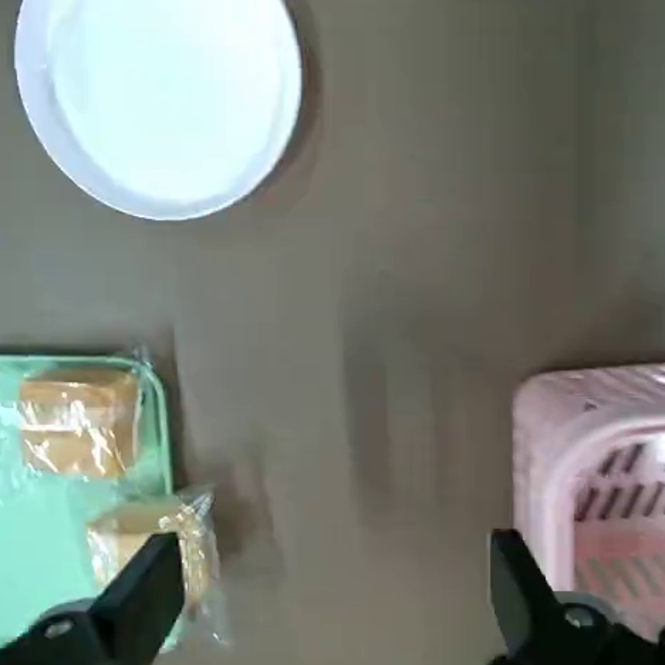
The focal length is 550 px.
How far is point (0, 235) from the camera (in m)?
0.401
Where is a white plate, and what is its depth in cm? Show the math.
Pixel: (159, 100)
Opposite edges: (24, 110), (299, 110)
Size in the image = 299 - 24 = 275 px
Real size ~ 18.6 cm
Distance from the camera = focal length * real size / size in the image = 550 * 18.6 / 275 = 37.2 cm
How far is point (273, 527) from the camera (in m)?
0.456
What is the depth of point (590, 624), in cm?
9.5
